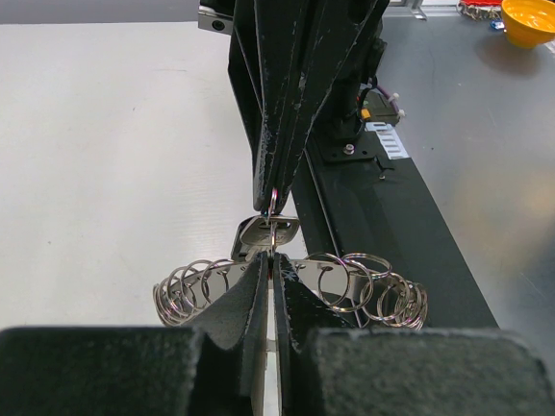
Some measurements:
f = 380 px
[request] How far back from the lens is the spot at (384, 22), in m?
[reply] 0.696 m.
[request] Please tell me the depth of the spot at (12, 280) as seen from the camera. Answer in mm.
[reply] 347 mm.
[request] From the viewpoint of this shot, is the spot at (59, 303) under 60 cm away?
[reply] Yes.
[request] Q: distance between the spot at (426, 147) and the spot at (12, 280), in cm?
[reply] 50.1 cm.
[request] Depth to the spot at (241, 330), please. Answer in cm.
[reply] 7.5 cm.
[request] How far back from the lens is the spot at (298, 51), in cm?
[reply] 13.4 cm.
